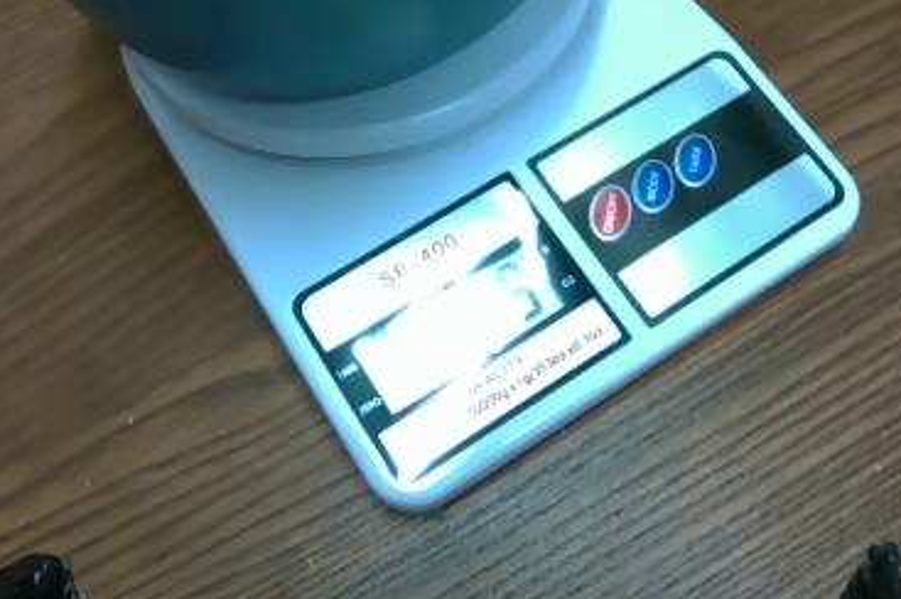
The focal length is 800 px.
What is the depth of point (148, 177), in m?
0.248
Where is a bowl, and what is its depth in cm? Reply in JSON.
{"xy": [322, 20], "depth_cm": 15.9}
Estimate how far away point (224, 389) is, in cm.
21.8
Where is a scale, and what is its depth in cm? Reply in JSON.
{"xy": [506, 219], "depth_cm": 21.1}
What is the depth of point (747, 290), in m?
0.207
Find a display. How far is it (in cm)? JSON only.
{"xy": [452, 327], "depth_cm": 20.2}
